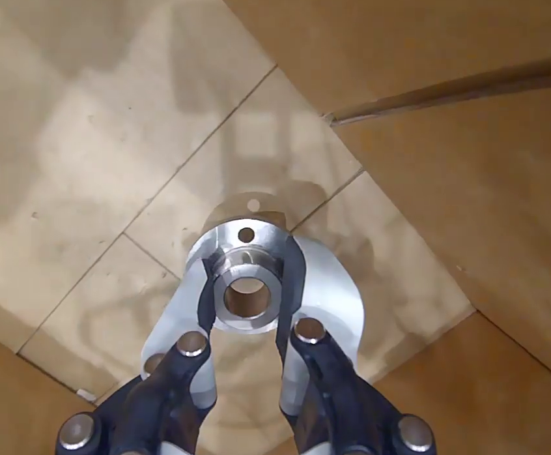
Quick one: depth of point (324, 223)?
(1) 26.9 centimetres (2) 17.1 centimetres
2
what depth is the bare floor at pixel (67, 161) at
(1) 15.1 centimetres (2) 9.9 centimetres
1
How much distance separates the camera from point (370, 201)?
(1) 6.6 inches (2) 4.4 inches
1
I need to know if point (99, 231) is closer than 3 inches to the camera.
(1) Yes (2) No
2
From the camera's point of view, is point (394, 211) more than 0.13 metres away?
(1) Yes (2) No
1
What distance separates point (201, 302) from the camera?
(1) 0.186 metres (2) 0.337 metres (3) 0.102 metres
3
